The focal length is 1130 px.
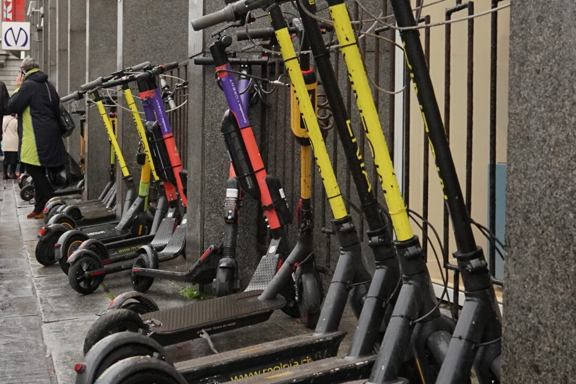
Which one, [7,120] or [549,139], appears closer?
[549,139]

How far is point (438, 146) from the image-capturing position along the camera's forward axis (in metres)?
3.57

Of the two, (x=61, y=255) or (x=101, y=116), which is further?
(x=101, y=116)

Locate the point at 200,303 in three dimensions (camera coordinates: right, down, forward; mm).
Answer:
(-405, 512, 5190)

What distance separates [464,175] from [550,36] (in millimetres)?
3213

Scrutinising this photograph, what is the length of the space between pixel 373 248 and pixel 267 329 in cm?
138

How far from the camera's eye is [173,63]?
8982mm

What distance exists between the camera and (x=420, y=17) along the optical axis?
16.8 ft

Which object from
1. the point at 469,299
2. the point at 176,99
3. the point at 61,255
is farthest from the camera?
the point at 176,99

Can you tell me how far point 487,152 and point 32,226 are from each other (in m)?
8.35

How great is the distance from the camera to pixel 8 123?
2141cm

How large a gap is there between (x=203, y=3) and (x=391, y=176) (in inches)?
151

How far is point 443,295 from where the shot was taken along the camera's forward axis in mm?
4687

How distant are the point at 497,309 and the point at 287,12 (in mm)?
3344

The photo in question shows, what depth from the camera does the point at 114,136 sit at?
406 inches

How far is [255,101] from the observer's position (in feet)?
22.3

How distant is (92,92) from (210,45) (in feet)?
18.5

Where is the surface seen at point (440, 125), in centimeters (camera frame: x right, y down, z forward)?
(47, -21, 354)

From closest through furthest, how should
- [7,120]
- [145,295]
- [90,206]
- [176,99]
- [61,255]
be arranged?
[145,295]
[61,255]
[176,99]
[90,206]
[7,120]

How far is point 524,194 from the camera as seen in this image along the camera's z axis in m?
2.99

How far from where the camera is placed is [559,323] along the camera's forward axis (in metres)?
2.80

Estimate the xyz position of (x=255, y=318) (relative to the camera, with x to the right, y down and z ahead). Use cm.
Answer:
(-14, 56, 501)

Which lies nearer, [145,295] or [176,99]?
[145,295]
